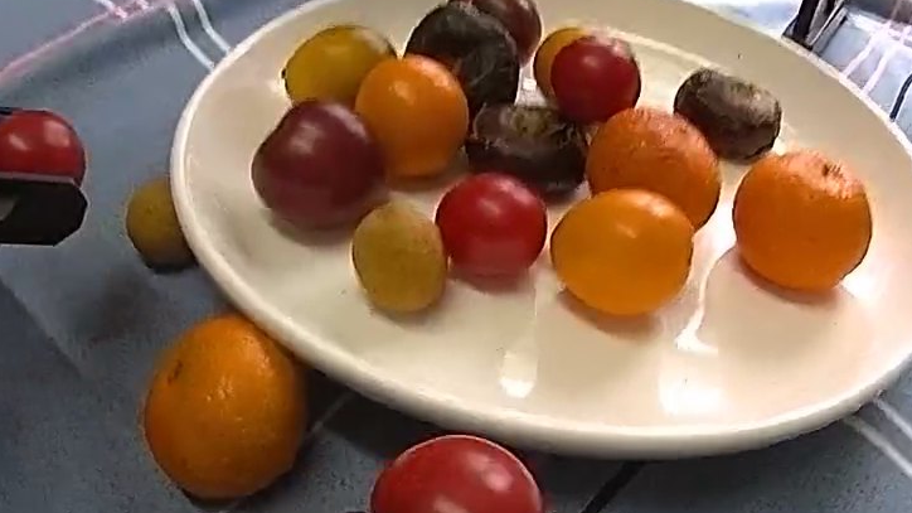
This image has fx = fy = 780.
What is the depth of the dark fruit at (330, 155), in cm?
22.9
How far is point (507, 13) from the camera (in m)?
0.282
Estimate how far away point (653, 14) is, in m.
0.321
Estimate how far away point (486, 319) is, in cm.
21.8
